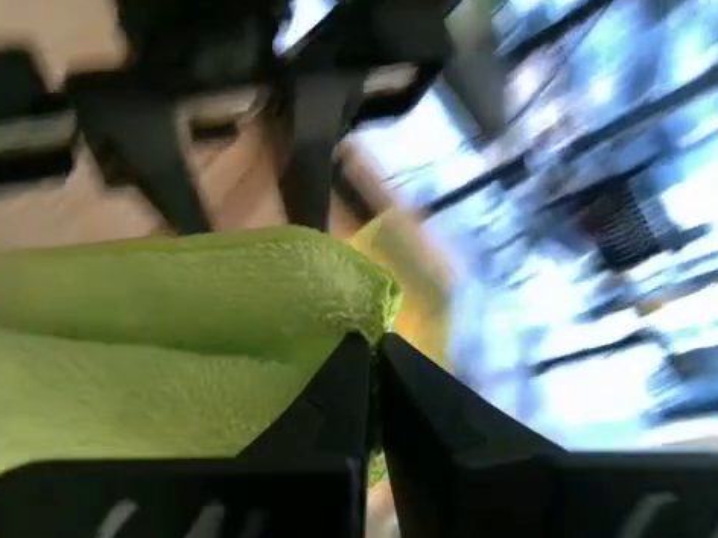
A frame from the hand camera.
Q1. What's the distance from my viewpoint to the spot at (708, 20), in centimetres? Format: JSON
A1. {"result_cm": 285.3}

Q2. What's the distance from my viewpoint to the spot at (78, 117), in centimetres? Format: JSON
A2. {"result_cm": 15.2}

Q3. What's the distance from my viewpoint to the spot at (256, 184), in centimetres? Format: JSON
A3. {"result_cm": 57.4}

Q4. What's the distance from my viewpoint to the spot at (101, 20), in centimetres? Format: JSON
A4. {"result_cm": 48.6}

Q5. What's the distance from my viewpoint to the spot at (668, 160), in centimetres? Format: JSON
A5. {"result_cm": 327.3}

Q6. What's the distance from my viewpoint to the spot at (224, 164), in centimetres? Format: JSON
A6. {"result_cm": 54.6}

